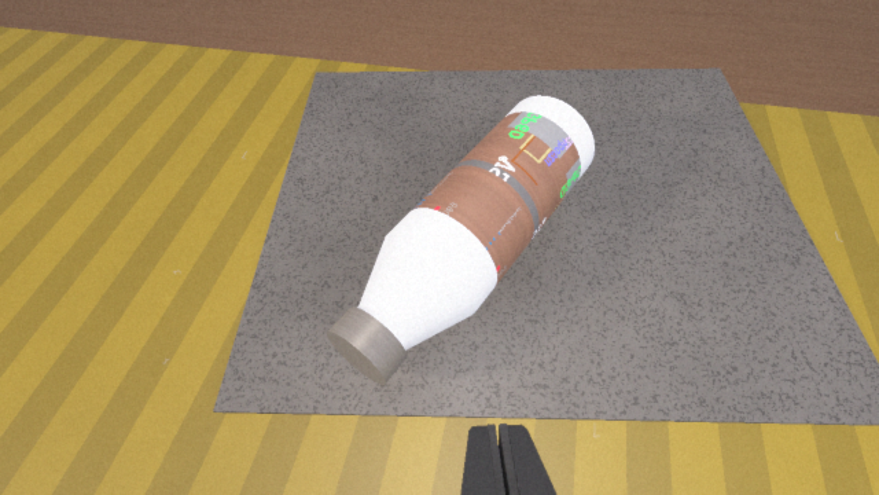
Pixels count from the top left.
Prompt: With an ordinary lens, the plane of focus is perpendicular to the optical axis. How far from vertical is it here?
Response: 54 degrees.

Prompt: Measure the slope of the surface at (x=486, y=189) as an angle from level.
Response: 9 degrees.

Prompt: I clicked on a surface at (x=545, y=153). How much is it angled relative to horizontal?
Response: 30 degrees.

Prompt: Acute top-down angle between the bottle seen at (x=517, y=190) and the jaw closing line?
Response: 52 degrees.

